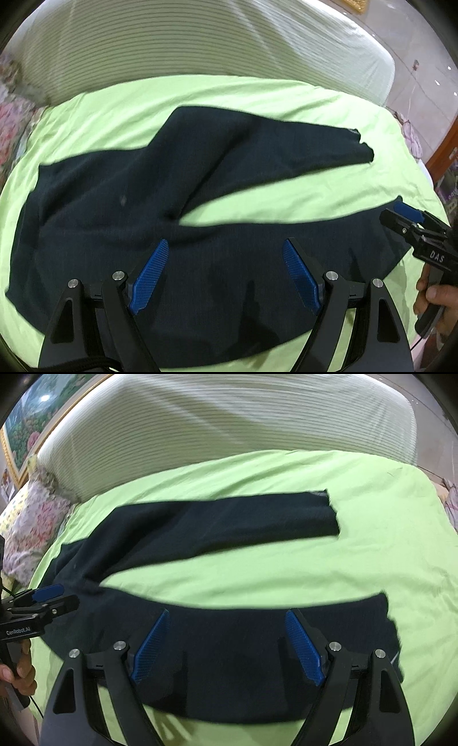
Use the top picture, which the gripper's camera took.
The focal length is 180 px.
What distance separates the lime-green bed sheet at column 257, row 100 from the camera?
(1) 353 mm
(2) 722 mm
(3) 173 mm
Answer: (1)
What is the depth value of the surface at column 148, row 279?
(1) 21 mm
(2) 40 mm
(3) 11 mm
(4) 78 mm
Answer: (4)
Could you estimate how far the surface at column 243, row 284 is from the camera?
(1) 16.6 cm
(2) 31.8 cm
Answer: (1)
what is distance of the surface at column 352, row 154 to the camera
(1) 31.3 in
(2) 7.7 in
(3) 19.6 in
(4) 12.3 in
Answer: (4)
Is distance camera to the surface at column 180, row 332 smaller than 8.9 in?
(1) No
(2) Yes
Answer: (2)
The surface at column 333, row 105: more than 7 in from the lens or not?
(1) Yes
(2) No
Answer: (1)
